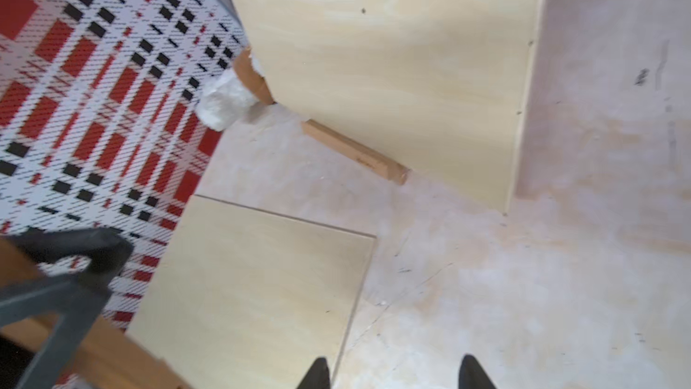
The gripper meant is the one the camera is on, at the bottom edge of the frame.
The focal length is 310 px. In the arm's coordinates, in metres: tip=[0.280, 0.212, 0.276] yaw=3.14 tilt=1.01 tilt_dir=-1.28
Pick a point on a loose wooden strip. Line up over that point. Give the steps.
Loose wooden strip: pixel (355, 153)
Where the gripper would land: (504, 378)
Error right in the picture ≈ -0.144 m
Error up in the picture ≈ 0.251 m
Picture right, in the arm's axes = (cos(yaw), sin(yaw)) = (cos(3.14), sin(3.14)) = (-1.000, 0.002)
Picture up, in the arm's axes = (-sin(yaw), cos(yaw)) = (-0.002, -1.000)
Move = error right × picture right + error up × picture up = -0.144 × (-1.000, 0.002) + 0.251 × (-0.002, -1.000) = (0.143, -0.251) m
New position = tip + move = (0.280, 0.212) + (0.143, -0.251) = (0.423, -0.039) m
Length of the move = √(0.143² + (-0.251)²) = 0.289 m
Lined up already (within 0.02 m)? 0.289 ≥ 0.02, so no
